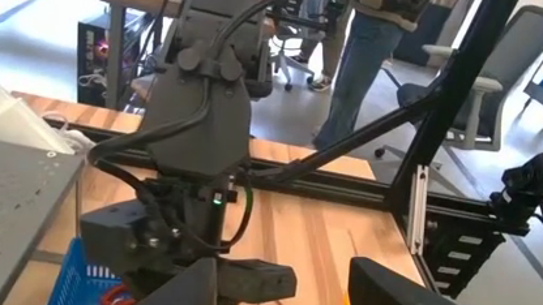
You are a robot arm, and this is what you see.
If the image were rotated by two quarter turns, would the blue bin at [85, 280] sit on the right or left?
right

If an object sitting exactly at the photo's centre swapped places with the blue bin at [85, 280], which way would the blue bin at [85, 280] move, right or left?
right

